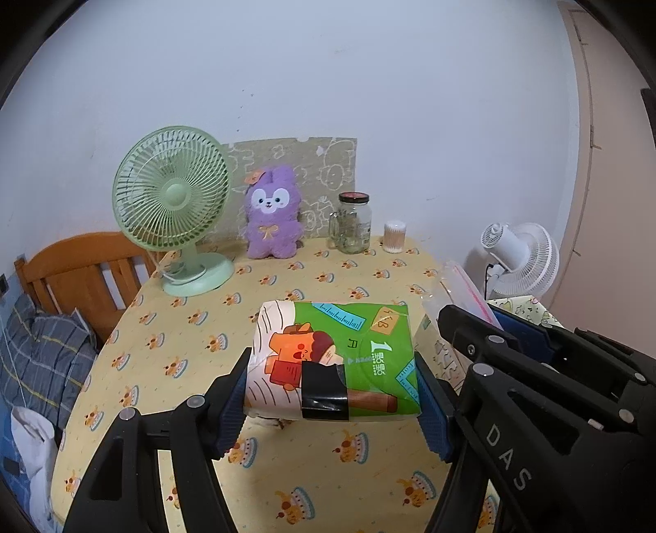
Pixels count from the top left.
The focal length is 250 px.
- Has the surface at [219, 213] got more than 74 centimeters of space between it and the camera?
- nope
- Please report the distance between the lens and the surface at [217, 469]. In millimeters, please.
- 189 millimeters
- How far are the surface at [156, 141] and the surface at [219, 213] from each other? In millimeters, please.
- 184 millimeters
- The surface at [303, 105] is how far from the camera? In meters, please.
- 0.504 meters
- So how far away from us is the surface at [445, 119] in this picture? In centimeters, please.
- 55.6 centimeters
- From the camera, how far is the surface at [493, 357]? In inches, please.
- 2.8 inches
